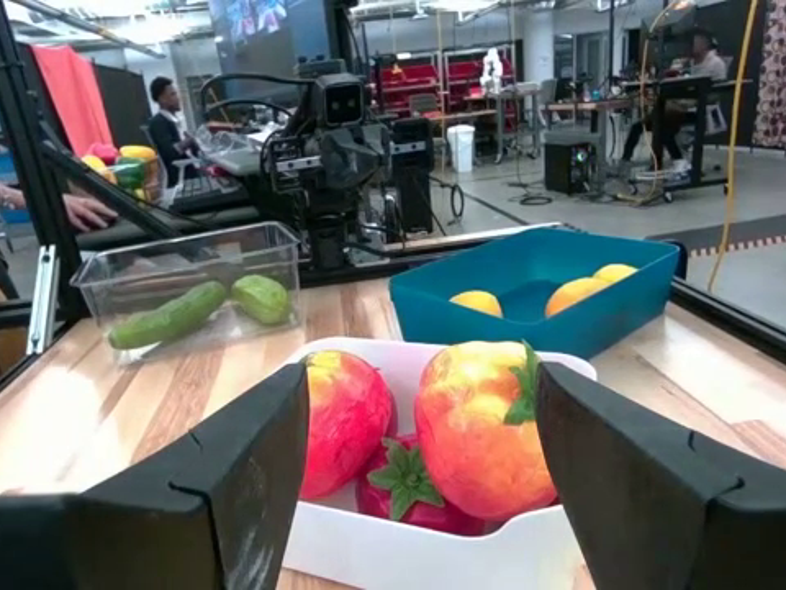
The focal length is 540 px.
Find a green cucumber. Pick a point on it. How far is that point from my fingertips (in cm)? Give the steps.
Where the fingertips would meet: pixel (420, 388), depth ≈ 10.9 cm
Green cucumber: pixel (154, 326), depth ≈ 57.4 cm
Forward = object depth − fingertip depth = 57.4 − 10.9 = 46.5 cm
Right of the fingertips ≈ -24.0 cm
Down from the fingertips ≈ 1.4 cm
Total distance = √(forward² + right² + down²) = √(46.5² + (-24.0)² + 1.4²) = 52.3 cm
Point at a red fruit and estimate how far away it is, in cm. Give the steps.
Position in the image: (351, 395)
Edges: (346, 482), (350, 354)
Span in pixels = √((350 − 346)² + (482 − 354)²) = 128 px
True span ≈ 7.3 cm
Depth = focal length × true span ÷ span in pixels = 540 × 7.3 ÷ 128 = 30.8 cm
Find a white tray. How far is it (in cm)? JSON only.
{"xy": [357, 549], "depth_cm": 25.7}
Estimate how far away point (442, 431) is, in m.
0.23
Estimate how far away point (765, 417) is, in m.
0.37
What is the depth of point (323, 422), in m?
0.29
